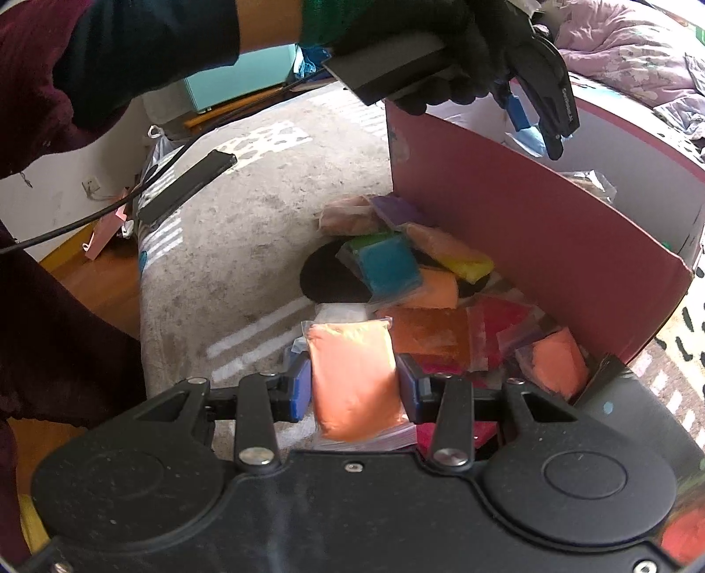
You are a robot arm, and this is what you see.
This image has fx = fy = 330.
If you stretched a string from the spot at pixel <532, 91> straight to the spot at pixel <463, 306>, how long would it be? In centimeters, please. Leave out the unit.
17.2
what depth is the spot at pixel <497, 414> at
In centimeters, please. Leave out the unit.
8.5
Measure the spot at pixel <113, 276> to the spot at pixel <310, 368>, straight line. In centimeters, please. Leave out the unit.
143.7
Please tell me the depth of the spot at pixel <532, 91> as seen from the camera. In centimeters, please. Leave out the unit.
18.6
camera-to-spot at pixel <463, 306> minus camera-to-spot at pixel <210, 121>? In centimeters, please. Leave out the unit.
-81.2
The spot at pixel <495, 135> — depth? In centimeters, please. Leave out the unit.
37.2
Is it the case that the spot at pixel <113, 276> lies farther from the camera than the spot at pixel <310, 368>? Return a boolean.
true
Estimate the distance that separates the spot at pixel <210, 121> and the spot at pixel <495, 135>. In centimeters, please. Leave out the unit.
106.4
